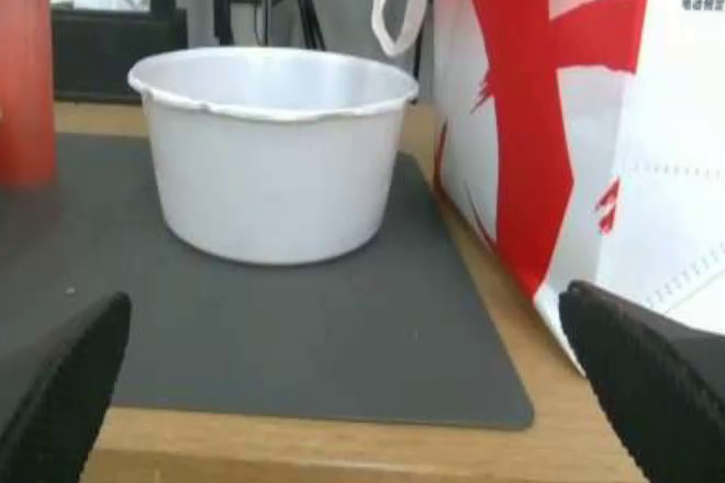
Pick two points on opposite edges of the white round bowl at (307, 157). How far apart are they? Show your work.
True span ≈ 18.2 cm
Edge pixels: (150, 152), (394, 160)
Apparent span = sqrt((394 - 150)^2 + (160 - 152)^2) = 244 px
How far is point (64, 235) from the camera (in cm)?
40.2
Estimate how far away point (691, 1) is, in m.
0.256
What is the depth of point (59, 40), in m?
0.739
